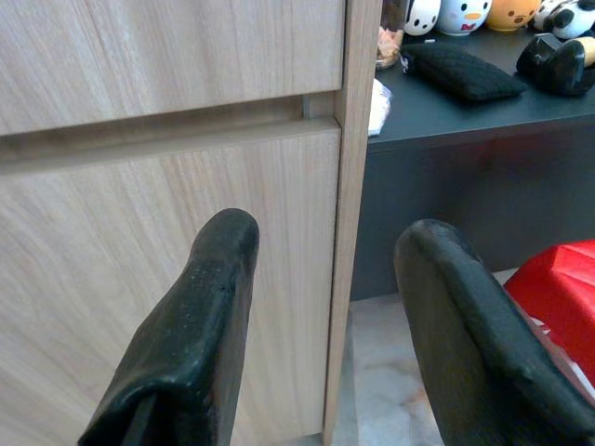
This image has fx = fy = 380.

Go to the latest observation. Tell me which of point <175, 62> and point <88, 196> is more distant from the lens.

Point <88, 196>

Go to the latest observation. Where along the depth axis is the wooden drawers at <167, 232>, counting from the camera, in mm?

258 millimetres

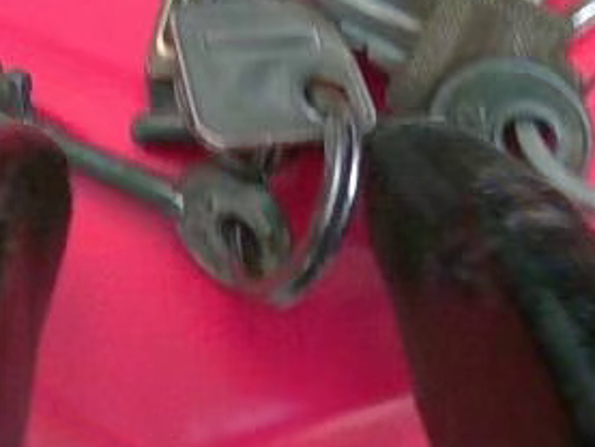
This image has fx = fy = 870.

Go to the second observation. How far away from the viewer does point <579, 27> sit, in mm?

117 millimetres

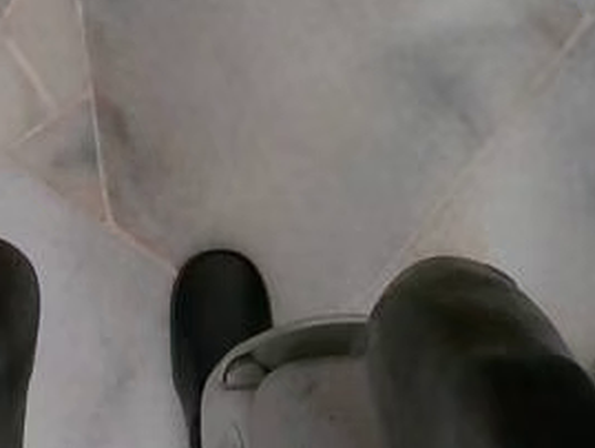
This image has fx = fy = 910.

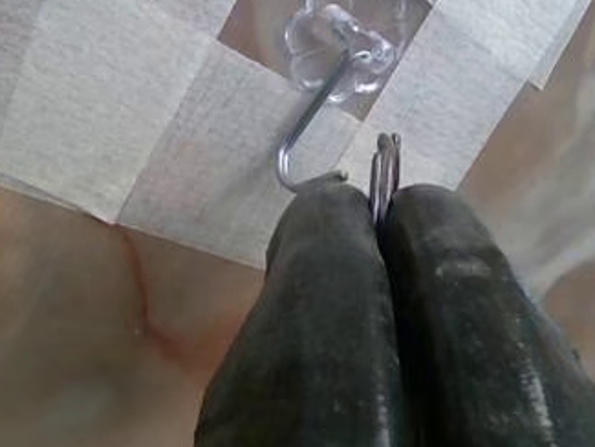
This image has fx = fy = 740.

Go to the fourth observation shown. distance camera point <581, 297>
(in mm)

209 millimetres

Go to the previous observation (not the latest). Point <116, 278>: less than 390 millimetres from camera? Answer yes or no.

No

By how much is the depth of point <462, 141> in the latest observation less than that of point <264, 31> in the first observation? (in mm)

35 millimetres

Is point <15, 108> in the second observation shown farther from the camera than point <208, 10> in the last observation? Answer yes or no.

Yes

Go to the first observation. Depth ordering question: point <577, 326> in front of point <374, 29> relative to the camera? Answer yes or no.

No

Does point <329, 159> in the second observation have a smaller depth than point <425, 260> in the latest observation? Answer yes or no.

No

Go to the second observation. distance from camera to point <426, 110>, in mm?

111 millimetres

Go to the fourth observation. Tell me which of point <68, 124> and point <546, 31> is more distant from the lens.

Point <546, 31>

